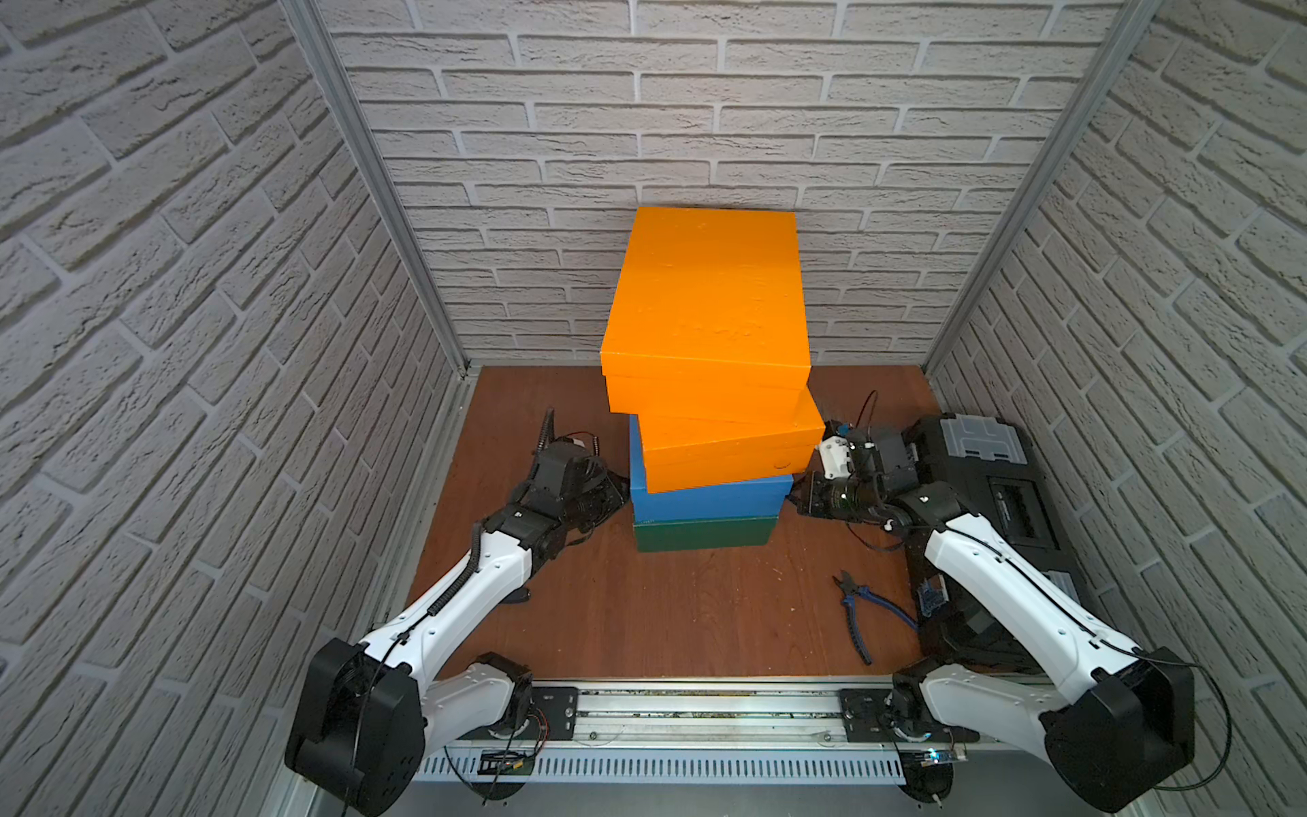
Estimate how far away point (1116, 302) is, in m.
0.750
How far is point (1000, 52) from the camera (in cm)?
76.0
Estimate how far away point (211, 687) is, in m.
0.596
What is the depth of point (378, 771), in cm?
39.2
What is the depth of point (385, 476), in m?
0.955
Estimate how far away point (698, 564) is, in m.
0.915
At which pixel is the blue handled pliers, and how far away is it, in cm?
(851, 589), 87.2 cm
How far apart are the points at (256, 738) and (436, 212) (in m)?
0.891
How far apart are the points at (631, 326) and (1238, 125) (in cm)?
75.8
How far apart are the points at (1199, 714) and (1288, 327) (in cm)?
48.9
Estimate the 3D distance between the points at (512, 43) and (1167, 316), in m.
1.012
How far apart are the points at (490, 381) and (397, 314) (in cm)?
27.2
